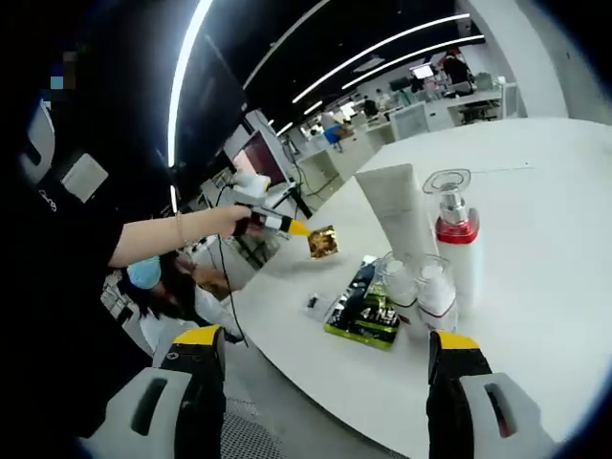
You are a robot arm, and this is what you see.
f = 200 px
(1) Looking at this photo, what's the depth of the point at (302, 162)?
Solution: 354.0 centimeters
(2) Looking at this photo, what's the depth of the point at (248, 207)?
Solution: 42.7 centimeters
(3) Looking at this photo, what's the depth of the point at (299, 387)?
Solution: 22.3 centimeters
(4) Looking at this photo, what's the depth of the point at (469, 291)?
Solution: 15.2 centimeters
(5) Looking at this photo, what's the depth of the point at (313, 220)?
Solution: 70.6 centimeters
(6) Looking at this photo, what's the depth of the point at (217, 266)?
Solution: 167.6 centimeters
